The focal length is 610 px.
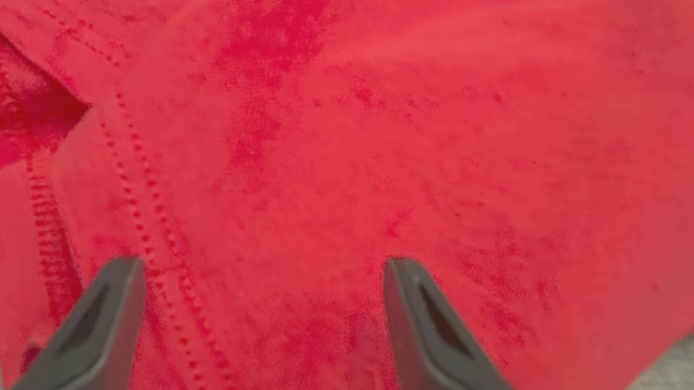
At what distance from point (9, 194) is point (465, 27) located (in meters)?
0.123

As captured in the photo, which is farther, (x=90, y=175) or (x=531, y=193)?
(x=531, y=193)

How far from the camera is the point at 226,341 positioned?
111 mm

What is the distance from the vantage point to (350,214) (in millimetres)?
135

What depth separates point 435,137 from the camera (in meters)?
0.148

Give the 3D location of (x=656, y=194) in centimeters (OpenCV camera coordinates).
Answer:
(6.3, 0.0, 13.6)

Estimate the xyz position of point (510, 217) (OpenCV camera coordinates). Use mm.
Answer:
(35, 5, 138)

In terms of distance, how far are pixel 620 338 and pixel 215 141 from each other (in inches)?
3.62

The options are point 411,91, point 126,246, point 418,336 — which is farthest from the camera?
point 411,91

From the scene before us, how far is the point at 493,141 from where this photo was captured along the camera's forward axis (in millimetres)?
148

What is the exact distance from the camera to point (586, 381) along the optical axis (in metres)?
0.124

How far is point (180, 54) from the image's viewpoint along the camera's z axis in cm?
13.4

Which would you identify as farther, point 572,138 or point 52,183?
point 572,138

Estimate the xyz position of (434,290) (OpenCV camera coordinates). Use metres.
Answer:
(0.014, 0.015, 0.098)

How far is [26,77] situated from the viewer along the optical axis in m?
0.134

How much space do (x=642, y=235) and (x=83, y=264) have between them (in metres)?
0.113

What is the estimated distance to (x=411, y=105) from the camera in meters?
0.151

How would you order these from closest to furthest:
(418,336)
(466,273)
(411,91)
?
1. (418,336)
2. (466,273)
3. (411,91)

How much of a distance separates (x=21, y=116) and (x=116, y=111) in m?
0.029

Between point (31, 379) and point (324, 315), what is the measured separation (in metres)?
0.063

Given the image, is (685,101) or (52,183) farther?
(685,101)

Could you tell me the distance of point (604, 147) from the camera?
14.4 cm

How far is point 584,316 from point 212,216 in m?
0.077
